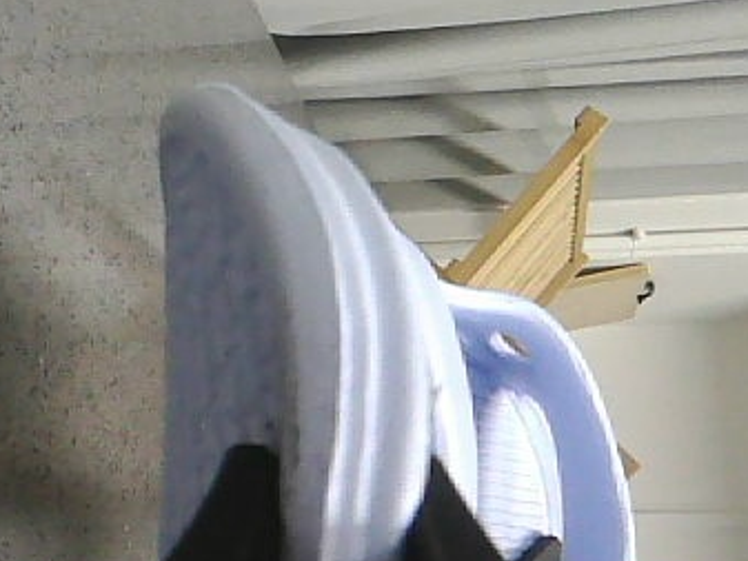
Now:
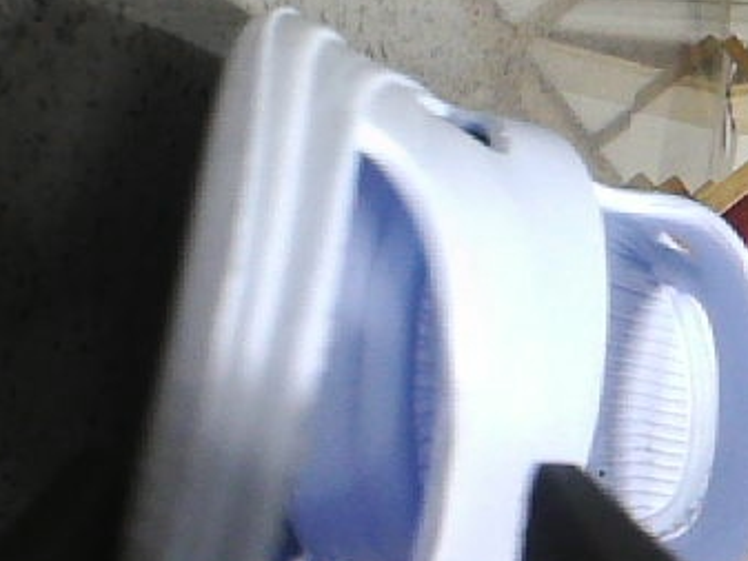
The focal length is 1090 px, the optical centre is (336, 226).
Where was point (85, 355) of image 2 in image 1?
out of view
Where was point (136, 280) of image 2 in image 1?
out of view
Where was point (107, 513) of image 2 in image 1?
on the gripper
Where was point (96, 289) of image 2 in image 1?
out of view
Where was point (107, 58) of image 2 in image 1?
out of view
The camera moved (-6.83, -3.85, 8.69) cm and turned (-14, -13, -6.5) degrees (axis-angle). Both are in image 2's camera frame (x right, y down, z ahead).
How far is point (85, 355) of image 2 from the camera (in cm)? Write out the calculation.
In image 1: out of view, so can't triangulate
Estimated depth ≈ 16.4 cm
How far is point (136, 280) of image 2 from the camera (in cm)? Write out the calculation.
In image 1: out of view, so can't triangulate
Estimated depth ≈ 17.4 cm
